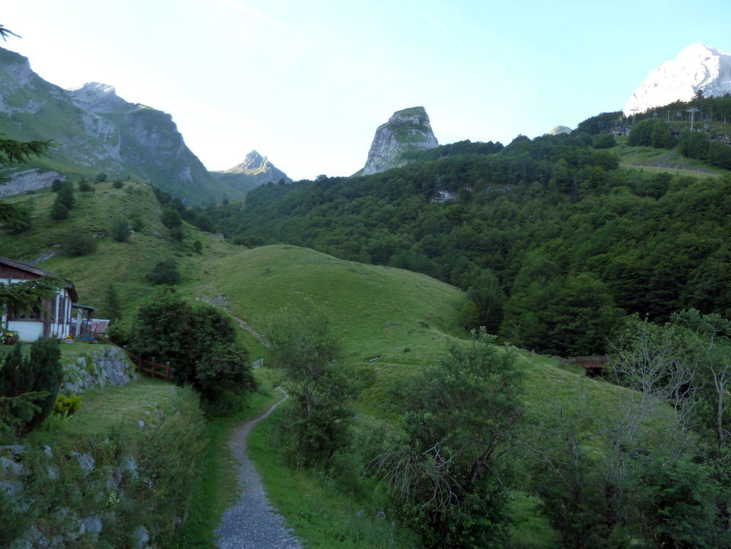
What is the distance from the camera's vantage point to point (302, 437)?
19.8 m

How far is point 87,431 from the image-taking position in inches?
384

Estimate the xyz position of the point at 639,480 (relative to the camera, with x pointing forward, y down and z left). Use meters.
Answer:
(15.17, 7.46, -9.95)

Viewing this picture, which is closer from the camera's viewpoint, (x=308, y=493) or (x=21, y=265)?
(x=308, y=493)

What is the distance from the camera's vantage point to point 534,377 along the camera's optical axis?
3588 cm

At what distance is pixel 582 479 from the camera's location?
50.4ft

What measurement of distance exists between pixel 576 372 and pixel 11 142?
48.3m

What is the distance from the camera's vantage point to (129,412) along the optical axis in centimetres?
1259

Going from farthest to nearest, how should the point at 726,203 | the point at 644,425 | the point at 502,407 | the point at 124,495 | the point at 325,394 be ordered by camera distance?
the point at 726,203, the point at 644,425, the point at 325,394, the point at 502,407, the point at 124,495

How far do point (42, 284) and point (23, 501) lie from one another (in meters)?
3.56

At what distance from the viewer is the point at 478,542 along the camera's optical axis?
1506 cm

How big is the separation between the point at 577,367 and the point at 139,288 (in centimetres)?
5878

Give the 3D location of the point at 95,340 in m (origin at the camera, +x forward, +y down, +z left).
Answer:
(25.36, 4.01, 16.42)

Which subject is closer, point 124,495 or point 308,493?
point 124,495

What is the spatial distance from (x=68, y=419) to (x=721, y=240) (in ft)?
267

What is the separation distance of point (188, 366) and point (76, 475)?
16.0m

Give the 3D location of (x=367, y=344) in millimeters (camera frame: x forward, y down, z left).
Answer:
(47781, 8052, -204)

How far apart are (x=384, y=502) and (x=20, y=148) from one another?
662 inches

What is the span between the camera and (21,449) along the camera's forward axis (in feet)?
25.1

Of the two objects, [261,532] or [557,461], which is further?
[557,461]

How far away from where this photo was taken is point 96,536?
25.2ft

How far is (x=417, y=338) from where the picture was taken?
48062 millimetres

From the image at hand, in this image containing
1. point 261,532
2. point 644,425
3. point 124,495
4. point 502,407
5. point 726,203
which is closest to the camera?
point 124,495
